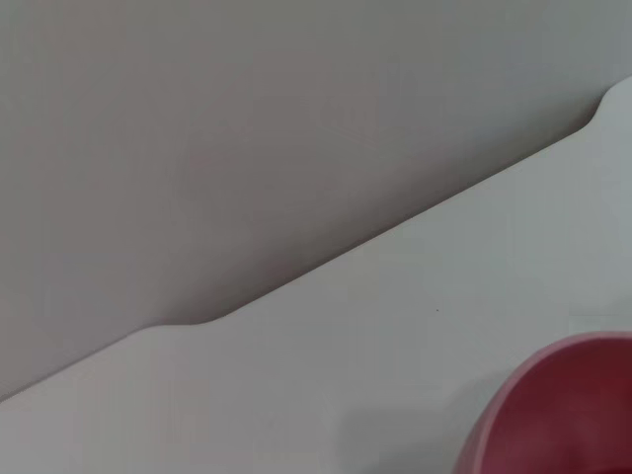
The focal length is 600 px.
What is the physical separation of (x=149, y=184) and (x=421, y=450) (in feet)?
0.692

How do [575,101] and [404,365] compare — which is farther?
[575,101]

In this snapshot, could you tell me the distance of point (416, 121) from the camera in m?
0.413

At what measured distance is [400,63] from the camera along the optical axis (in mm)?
374

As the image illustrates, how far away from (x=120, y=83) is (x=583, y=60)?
0.342 m

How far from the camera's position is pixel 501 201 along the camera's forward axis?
0.431 meters

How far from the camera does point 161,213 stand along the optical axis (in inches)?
14.23

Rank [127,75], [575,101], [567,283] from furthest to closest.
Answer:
[575,101] → [567,283] → [127,75]

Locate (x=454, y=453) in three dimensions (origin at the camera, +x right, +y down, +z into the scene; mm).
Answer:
(77, 114, 323)

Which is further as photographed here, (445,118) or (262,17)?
(445,118)

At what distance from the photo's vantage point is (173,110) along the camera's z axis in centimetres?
32.0

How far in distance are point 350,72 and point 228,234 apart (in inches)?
5.10

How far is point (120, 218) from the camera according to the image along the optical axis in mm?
350

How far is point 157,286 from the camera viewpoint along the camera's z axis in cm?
39.9

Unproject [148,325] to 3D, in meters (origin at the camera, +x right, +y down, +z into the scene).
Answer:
(-0.112, 0.060, 0.420)

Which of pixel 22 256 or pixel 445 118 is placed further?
pixel 445 118

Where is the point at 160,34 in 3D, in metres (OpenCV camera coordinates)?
(-0.072, -0.099, 0.291)

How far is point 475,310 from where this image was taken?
377 mm

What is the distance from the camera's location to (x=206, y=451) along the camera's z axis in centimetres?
35.2

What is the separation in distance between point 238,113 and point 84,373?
20.5 centimetres

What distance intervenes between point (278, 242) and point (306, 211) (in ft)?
0.098

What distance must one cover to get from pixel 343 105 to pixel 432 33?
0.227 ft

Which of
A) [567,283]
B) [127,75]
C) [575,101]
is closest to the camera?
[127,75]
